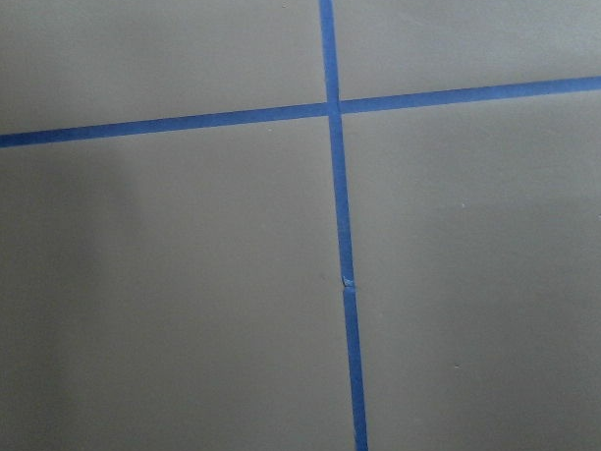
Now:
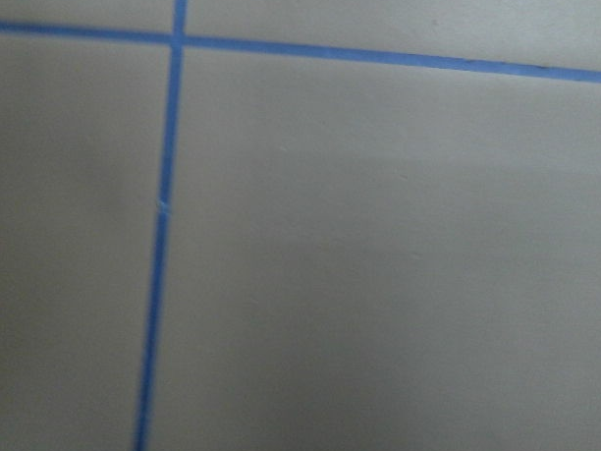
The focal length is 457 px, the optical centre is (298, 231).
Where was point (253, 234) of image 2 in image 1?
[441, 297]
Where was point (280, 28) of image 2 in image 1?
[441, 74]
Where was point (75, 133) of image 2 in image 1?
[247, 222]
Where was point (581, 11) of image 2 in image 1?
out of view
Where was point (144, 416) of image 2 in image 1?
out of view
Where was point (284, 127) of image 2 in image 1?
[459, 180]
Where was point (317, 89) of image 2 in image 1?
[490, 134]
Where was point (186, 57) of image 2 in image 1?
[346, 124]
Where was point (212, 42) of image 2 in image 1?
[371, 104]
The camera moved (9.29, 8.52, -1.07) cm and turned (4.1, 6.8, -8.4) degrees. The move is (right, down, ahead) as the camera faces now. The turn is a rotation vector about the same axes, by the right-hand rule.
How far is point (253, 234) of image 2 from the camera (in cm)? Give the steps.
Same point in image 1: (441, 297)
Lens distortion: small
With the camera's turn undone = (441, 297) rotated by (-4.1, -6.8, 8.4) degrees = (372, 344)
Parallax in x = 372 - 253 = 119 px
Pixels from centre = 372 - 298 = 74 px
Depth = (focal length * move right - pixels from centre * move ahead) / parallax = (457 * 9.29 - 74 * (-1.07)) / 119 = (4245.53 - (-79.18)) / 119 = 4324.71 / 119 = 36.3 cm
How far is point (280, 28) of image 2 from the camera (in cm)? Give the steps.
Same point in image 1: (441, 74)
Lens distortion: small
With the camera's turn undone = (441, 74) rotated by (-4.1, -6.8, 8.4) degrees = (399, 131)
Parallax in x = 399 - 280 = 119 px
Pixels from centre = 399 - 298 = 101 px
Depth = (focal length * move right - pixels from centre * move ahead) / parallax = (457 * 9.29 - 101 * (-1.07)) / 119 = (4245.53 - (-108.07)) / 119 = 4353.6 / 119 = 36.6 cm
